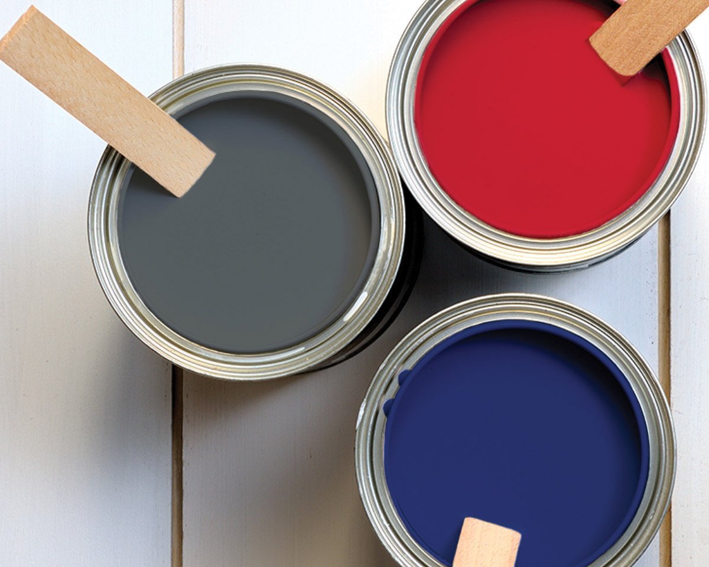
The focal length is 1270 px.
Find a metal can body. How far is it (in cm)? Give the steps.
Position in the image: (369, 294)
Edges: (88, 220), (418, 248)
Size in pixels = √((418 - 88)² + (248 - 220)²) = 331 px
True size ≈ 12.0 cm
Depth = focal length × true size / size in pixels = 1270 × 12.0 / 331 = 46.0 cm
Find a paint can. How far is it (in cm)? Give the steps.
Position in the image: (270, 229)
Edges: (114, 305), (392, 160)
Size in pixels = √((392 - 114)² + (305 - 160)²) = 314 px
True size ≈ 11.4 cm
Depth = focal length × true size / size in pixels = 1270 × 11.4 / 314 = 46.1 cm
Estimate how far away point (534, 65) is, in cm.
45.3
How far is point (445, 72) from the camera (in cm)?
45.9
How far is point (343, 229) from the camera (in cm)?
46.1
